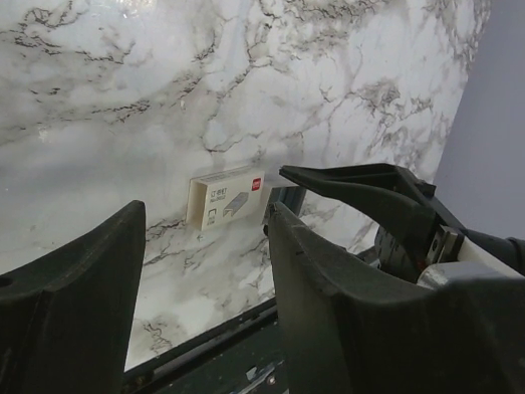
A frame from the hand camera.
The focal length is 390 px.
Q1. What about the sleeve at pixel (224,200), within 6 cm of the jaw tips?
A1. no

